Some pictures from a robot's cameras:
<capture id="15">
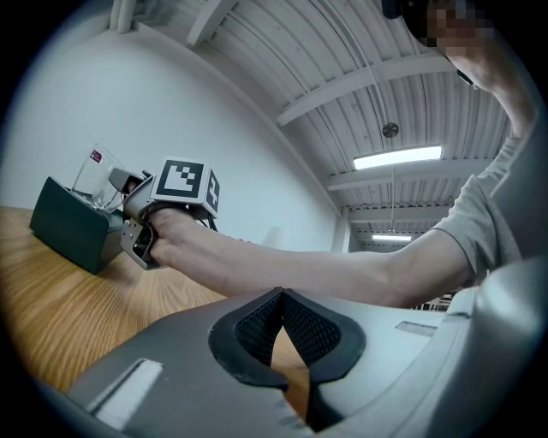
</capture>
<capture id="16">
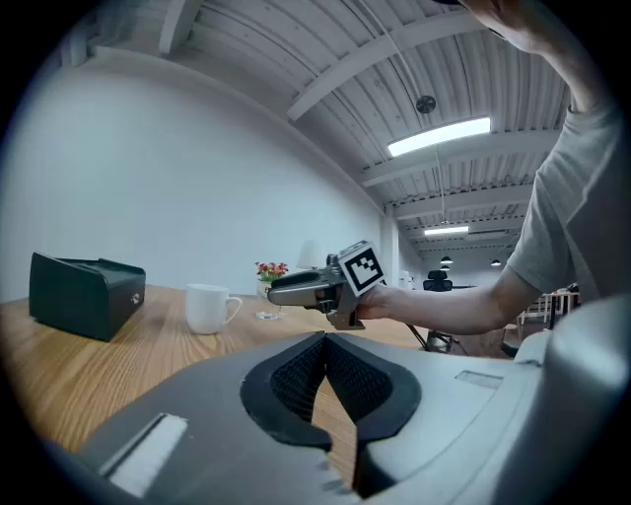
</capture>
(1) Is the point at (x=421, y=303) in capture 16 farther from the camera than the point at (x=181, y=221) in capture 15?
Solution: Yes
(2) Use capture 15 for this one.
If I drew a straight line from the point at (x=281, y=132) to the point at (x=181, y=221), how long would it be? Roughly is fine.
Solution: 7 feet
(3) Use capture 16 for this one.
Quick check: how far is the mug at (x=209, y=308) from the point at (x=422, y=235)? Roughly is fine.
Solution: 17 feet
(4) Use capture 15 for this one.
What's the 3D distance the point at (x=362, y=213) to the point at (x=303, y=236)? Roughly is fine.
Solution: 8 feet
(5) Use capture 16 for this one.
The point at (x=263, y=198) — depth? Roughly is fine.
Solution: 4 feet
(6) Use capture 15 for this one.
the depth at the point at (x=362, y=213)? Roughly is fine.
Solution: 11 feet
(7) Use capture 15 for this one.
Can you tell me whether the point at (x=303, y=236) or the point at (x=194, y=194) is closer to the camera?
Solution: The point at (x=194, y=194)
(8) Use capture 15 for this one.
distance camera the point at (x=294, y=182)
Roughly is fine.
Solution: 7 feet
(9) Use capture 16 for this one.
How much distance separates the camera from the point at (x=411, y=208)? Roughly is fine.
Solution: 10 feet
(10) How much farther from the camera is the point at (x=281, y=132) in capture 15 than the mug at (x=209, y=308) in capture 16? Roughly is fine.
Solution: 5 feet
